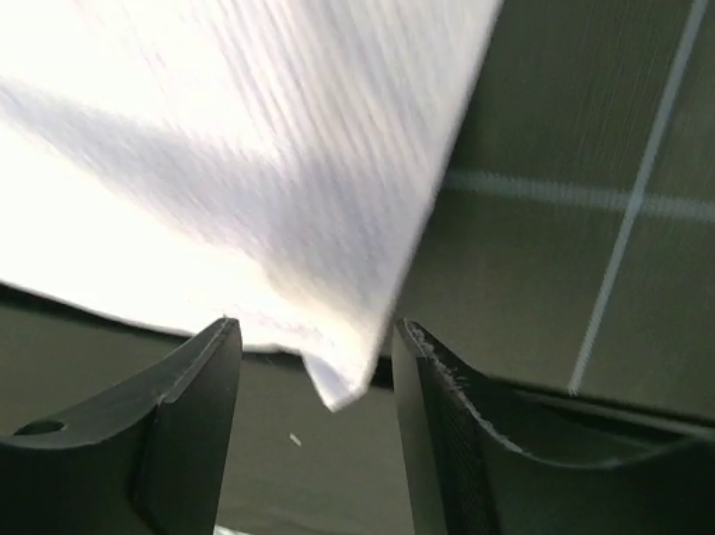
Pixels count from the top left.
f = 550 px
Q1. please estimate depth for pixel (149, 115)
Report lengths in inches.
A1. 7.0

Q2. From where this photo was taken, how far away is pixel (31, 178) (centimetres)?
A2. 20.1

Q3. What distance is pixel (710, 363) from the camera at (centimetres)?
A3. 17.3

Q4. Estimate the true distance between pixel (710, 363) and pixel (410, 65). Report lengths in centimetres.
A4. 12.8

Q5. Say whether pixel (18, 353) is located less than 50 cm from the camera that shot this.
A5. yes

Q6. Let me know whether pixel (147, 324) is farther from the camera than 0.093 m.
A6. yes

